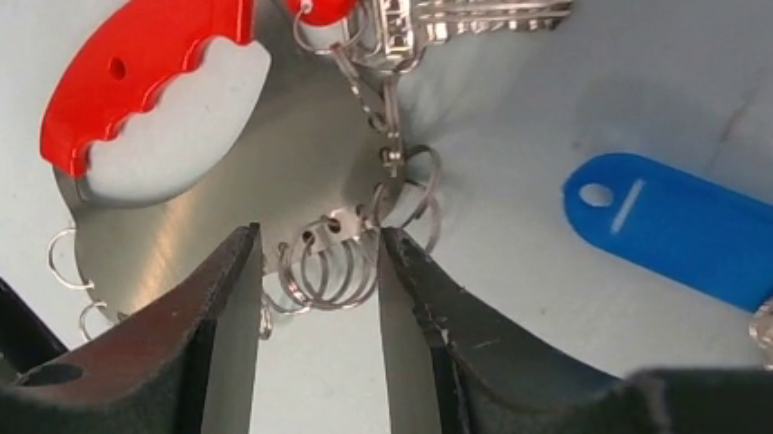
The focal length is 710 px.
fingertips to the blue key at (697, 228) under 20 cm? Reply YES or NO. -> YES
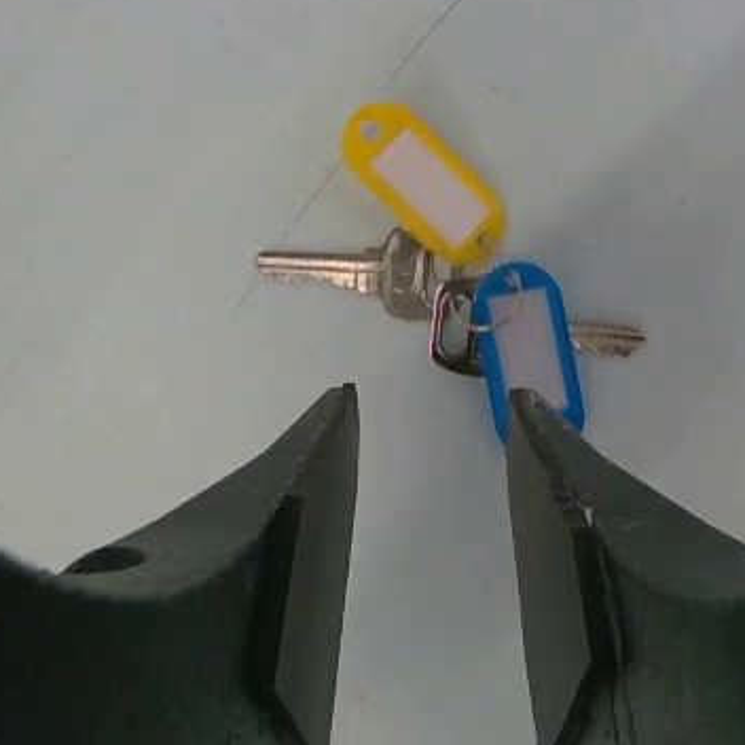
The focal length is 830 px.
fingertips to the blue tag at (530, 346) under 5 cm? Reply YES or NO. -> NO
